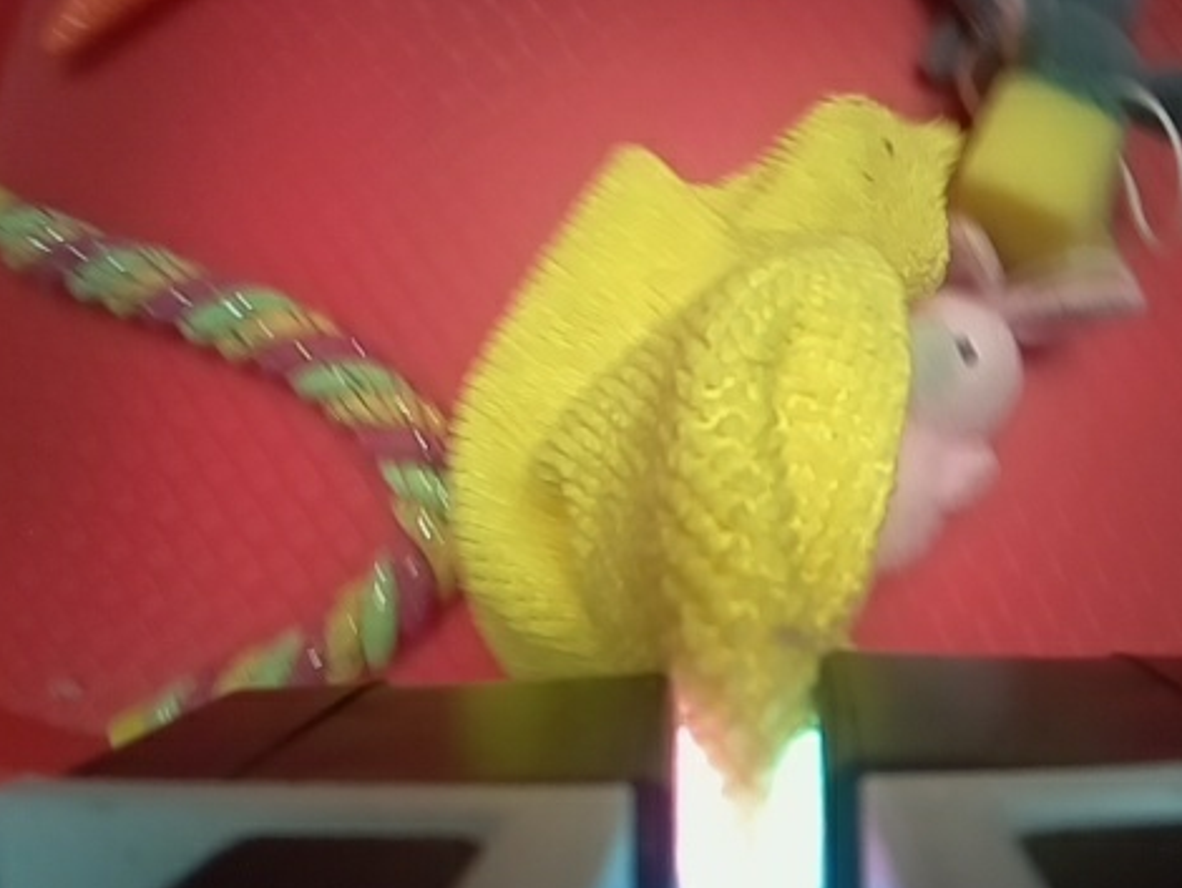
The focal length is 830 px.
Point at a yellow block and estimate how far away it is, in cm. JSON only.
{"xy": [1039, 162], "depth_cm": 17.6}
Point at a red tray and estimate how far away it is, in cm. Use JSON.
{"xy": [363, 119], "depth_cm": 19.7}
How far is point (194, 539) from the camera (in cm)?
19.3
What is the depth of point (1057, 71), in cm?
18.2
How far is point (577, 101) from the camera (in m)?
0.199
